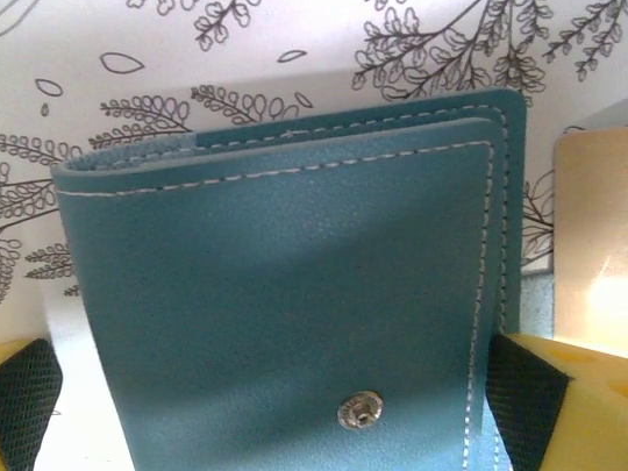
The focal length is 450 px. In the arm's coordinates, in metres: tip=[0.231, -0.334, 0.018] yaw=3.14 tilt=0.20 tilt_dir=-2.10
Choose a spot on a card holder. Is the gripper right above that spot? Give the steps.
Card holder: at (277, 270)
Where the gripper would land: (268, 358)
Error right in the picture ≈ 0.000 m
Error up in the picture ≈ 0.026 m
Picture right, in the arm's axes = (cos(yaw), sin(yaw)) = (cos(3.14), sin(3.14)) = (-1.000, 0.002)
Picture up, in the arm's axes = (-sin(yaw), cos(yaw)) = (-0.002, -1.000)
Move = error right × picture right + error up × picture up = 0.000 × (-1.000, 0.002) + 0.026 × (-0.002, -1.000) = (0.000, -0.026) m
Target = tip + move = (0.231, -0.334) + (0.000, -0.026) = (0.231, -0.360) m
Distance to move = √(0.000² + (-0.026)²) = 0.026 m
Lined up (within 0.02 m)? 0.026 ≥ 0.02, so no
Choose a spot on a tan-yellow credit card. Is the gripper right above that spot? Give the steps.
Tan-yellow credit card: at (590, 237)
Where the gripper would land: (268, 358)
Error right in the picture ≈ 0.069 m
Error up in the picture ≈ 0.021 m
Picture right, in the arm's axes = (cos(yaw), sin(yaw)) = (cos(3.14), sin(3.14)) = (-1.000, 0.002)
Picture up, in the arm's axes = (-sin(yaw), cos(yaw)) = (-0.002, -1.000)
Move = error right × picture right + error up × picture up = 0.069 × (-1.000, 0.002) + 0.021 × (-0.002, -1.000) = (-0.069, -0.021) m
Target = tip + move = (0.231, -0.334) + (-0.069, -0.021) = (0.162, -0.355) m
Distance to move = √((-0.069)² + (-0.021)²) = 0.072 m
Lined up (within 0.02 m)? 0.072 ≥ 0.02, so no
